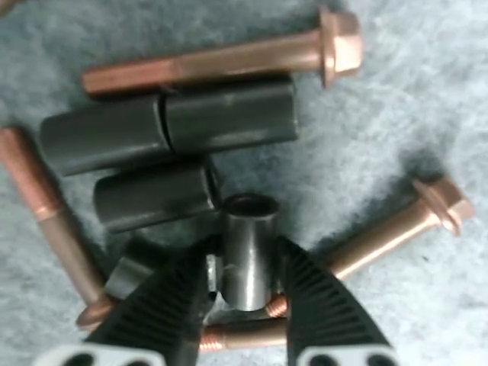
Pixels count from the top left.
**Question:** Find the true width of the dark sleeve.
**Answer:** 1.7 cm.

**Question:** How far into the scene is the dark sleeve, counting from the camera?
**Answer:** 10.1 cm.

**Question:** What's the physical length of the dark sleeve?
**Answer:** 3.6 cm.

